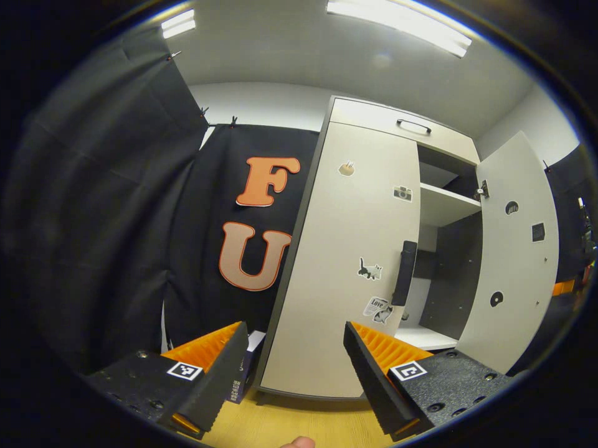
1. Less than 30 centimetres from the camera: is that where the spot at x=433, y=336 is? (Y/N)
N.
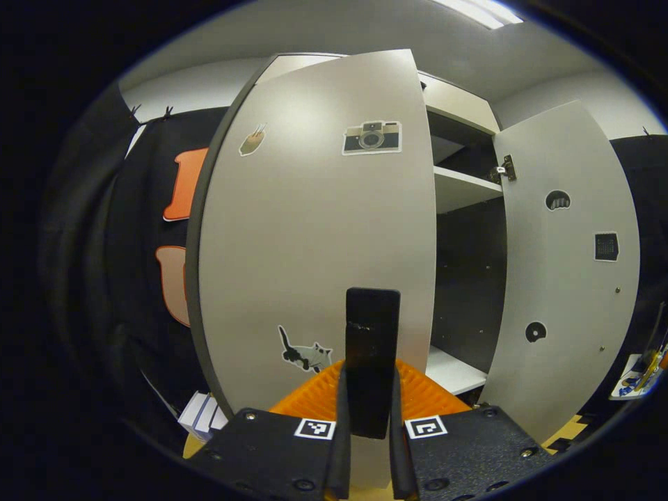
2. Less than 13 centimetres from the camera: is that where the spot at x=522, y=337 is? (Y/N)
N.
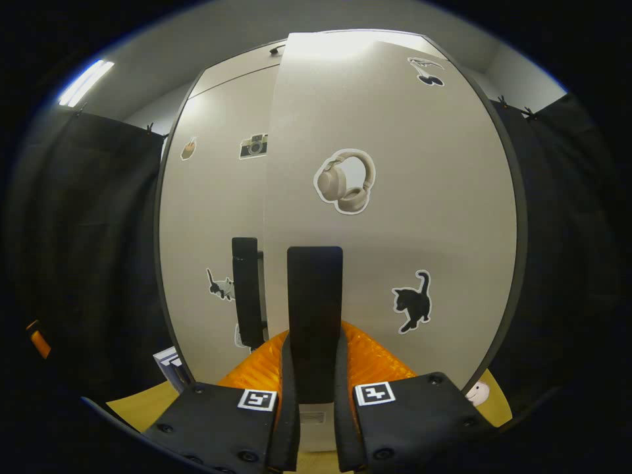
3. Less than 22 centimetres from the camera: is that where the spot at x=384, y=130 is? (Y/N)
Y.
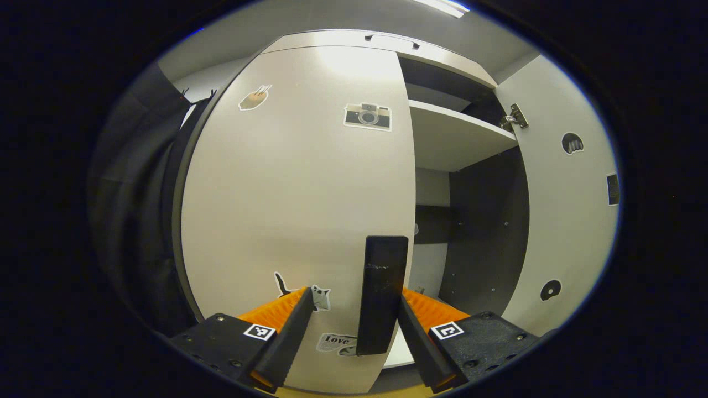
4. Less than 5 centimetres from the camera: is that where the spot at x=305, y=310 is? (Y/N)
N.
